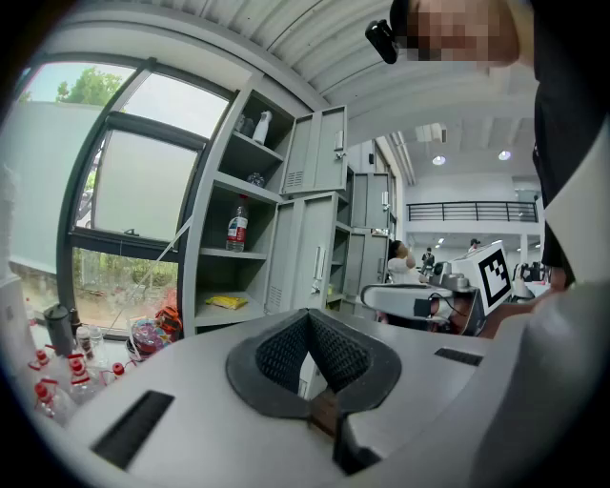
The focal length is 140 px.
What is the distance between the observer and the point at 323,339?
0.264 feet

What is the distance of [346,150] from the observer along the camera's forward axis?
445mm

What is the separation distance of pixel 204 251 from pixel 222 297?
0.197 metres

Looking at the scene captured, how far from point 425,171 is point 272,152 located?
6895 millimetres

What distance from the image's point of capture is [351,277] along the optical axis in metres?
0.968

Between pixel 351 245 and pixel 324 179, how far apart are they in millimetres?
641

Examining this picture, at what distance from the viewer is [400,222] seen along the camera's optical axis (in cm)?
470.8

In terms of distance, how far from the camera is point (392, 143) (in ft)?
12.232

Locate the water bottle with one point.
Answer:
[236, 229]

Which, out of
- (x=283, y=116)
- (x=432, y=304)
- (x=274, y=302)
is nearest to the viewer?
(x=432, y=304)

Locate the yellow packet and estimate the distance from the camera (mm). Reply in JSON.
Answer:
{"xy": [226, 301], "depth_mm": 468}

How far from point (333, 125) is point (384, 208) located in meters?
0.631

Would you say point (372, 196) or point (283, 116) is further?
point (372, 196)

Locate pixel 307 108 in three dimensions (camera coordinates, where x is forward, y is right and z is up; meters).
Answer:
(1.421, 0.020, 1.684)

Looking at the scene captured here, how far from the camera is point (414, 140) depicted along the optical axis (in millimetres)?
3542

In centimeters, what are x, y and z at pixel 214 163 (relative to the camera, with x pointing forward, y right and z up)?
(36.9, -28.0, 24.3)

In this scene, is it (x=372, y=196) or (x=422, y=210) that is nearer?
(x=372, y=196)

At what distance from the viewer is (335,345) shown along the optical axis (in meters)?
0.070

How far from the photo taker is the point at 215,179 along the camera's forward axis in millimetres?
377
